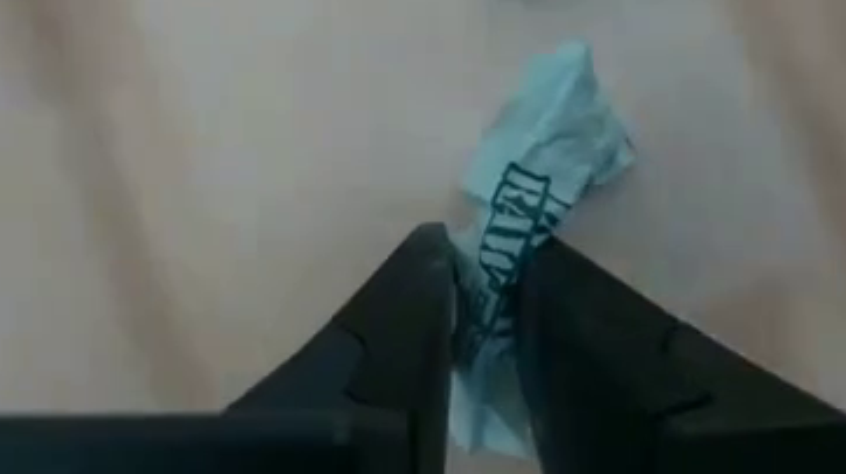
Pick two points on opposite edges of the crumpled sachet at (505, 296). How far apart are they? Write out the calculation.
True size ≈ 6.0 cm
Opposite edges: (456, 442), (589, 51)
Size in pixels = √((589 − 456)² + (442 − 51)²) = 413 px
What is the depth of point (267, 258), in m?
0.115
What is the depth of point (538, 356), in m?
0.090
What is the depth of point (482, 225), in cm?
10.2
